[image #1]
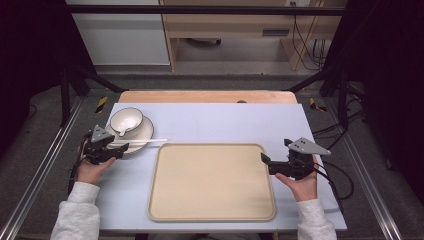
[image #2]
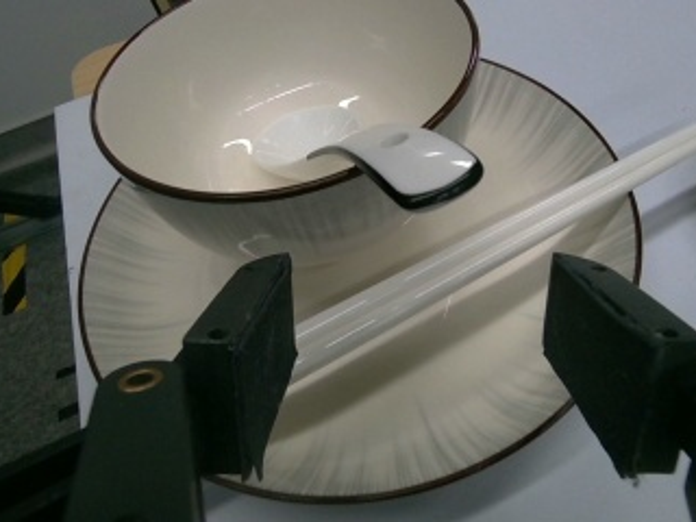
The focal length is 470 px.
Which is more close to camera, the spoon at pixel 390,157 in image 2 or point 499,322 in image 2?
The spoon at pixel 390,157 in image 2

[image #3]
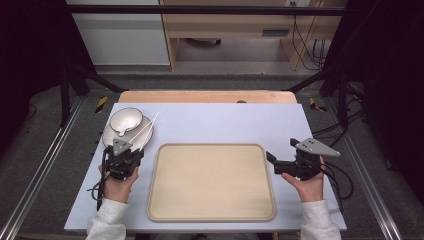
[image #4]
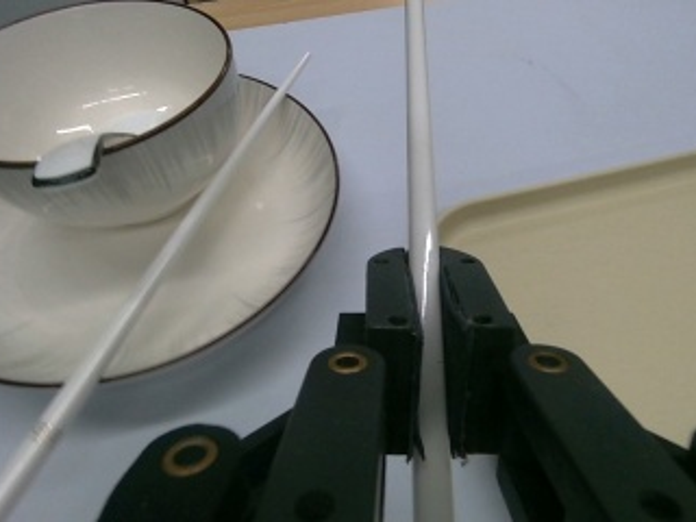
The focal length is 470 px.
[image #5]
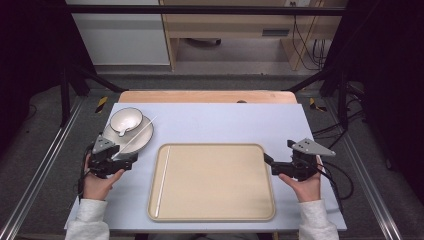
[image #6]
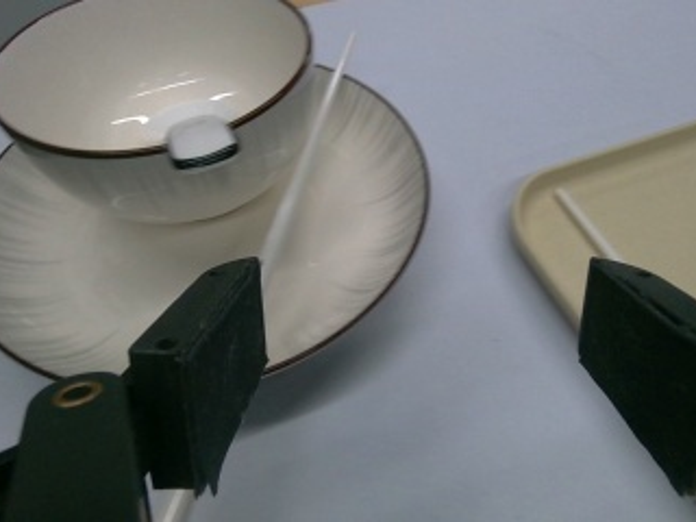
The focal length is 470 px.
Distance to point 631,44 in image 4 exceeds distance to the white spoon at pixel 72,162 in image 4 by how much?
Around 0.180 m

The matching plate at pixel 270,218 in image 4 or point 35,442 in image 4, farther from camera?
The matching plate at pixel 270,218 in image 4

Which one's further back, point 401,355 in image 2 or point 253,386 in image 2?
Point 401,355 in image 2

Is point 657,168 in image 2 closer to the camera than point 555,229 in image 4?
Yes

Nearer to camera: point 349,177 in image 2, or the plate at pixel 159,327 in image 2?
Point 349,177 in image 2

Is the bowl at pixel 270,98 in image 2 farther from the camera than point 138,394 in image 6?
Yes

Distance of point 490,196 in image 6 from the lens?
Around 0.227 m

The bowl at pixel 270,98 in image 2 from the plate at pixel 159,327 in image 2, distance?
Around 0.095 m

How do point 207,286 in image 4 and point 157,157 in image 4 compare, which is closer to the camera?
Point 157,157 in image 4

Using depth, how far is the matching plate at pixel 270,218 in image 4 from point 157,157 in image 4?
Around 0.065 m

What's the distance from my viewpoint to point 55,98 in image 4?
Around 0.225 m

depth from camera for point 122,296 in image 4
Around 0.208 m

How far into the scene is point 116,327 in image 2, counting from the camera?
Around 0.158 m

